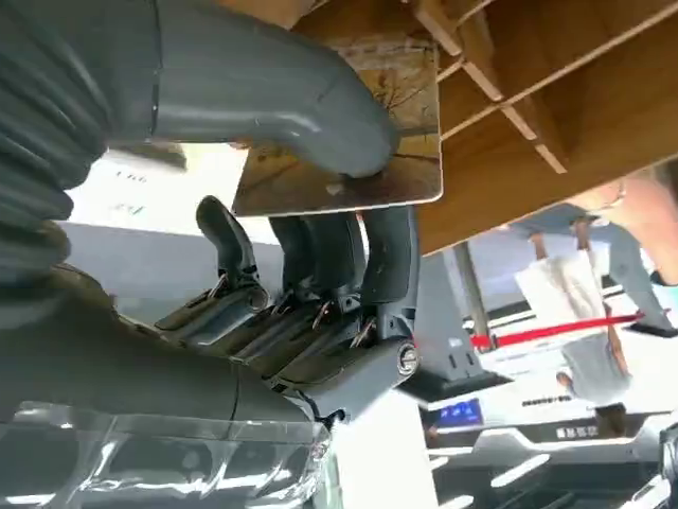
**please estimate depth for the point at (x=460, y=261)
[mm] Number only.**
2028

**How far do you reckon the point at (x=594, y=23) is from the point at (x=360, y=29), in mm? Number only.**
84

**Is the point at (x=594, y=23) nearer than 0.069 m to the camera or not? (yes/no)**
no

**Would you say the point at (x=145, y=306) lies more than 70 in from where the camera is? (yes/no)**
yes

